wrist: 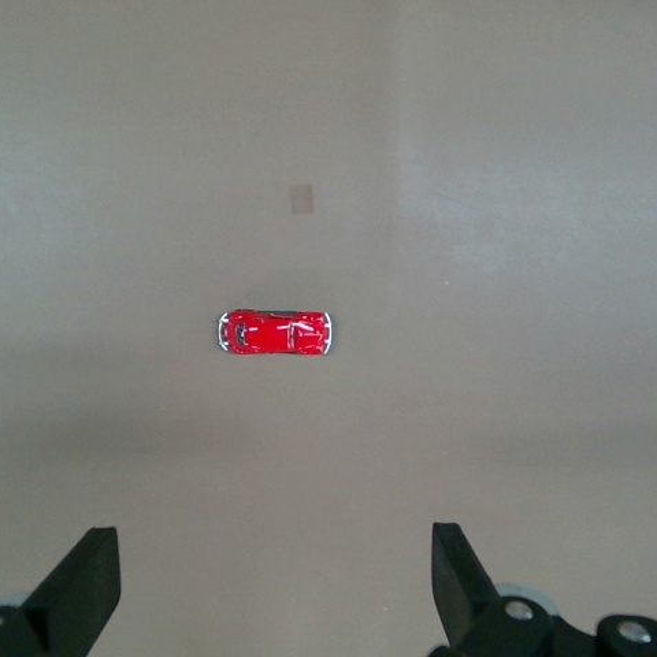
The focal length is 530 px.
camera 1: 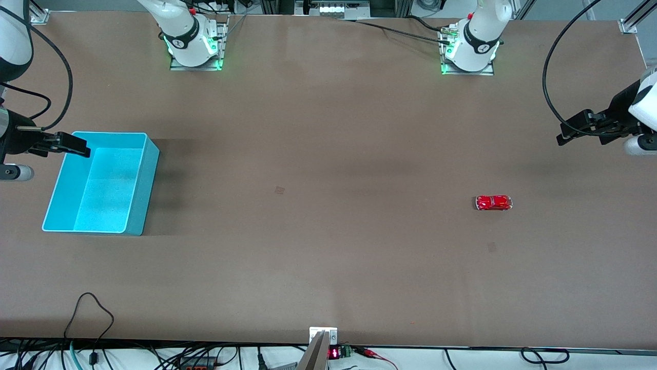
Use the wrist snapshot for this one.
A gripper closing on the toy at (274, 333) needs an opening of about 4 cm.
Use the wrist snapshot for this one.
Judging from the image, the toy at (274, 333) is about 12 cm long.
